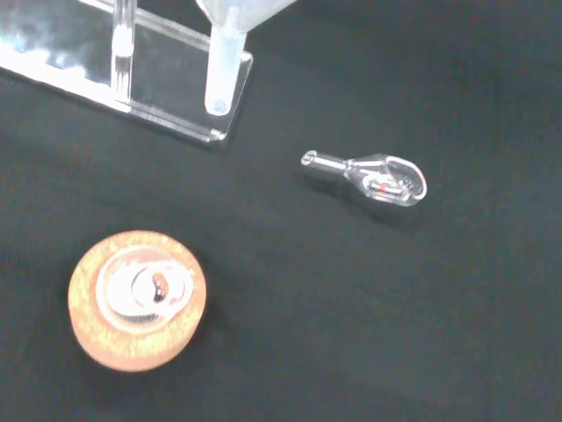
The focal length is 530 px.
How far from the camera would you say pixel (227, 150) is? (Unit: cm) Looks like 42.3 centimetres.
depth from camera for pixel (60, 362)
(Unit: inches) That's 12.5 inches.
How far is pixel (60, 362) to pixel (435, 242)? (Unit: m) They're about 0.290 metres apart.
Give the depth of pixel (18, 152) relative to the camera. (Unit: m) Estimated at 0.372 metres.
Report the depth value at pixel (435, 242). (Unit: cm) Roughly 44.0 centimetres from the viewpoint.
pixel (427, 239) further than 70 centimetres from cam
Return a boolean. false
